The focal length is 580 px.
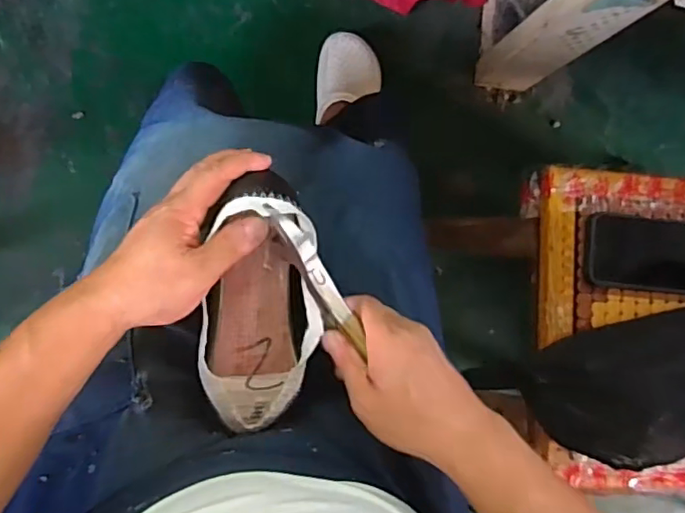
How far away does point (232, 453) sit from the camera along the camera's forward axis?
442 mm

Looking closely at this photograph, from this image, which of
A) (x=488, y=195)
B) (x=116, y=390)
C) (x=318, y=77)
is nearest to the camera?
(x=116, y=390)

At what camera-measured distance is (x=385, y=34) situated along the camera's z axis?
110.4cm

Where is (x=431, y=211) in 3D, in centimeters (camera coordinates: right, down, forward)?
(17.5, -8.9, 117.5)

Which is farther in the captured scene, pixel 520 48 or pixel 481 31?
pixel 481 31

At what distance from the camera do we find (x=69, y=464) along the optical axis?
1.368 ft

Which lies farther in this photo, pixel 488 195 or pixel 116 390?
pixel 488 195

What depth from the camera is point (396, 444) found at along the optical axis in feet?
1.284

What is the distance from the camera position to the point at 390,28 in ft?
3.630

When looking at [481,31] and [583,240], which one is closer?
[583,240]

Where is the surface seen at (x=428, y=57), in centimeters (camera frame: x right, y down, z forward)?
(16.1, -37.6, 112.0)

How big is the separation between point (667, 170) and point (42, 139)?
1194 millimetres

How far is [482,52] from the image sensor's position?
1.101 meters

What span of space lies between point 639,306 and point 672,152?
2.317 feet

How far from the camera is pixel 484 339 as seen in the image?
3.655ft

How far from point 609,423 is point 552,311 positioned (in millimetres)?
124

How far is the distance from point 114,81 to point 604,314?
0.850 m

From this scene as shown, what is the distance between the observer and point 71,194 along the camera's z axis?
3.216 ft

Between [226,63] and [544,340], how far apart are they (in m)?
0.731

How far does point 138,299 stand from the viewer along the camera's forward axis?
35.7 centimetres

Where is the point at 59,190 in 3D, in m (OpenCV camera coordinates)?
(-0.485, -0.113, 0.974)

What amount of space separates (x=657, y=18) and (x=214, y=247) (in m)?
1.214

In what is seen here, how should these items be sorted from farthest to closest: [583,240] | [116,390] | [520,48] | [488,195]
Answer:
[488,195] > [520,48] > [583,240] > [116,390]
